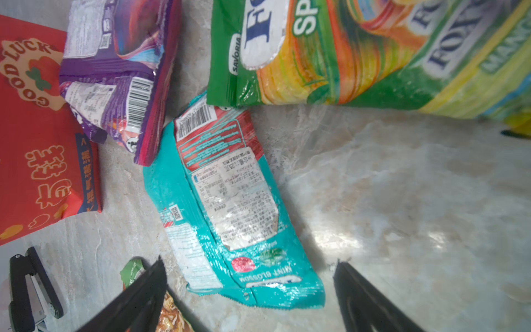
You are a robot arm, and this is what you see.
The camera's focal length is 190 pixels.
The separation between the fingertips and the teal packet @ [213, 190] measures 5.5 centimeters.
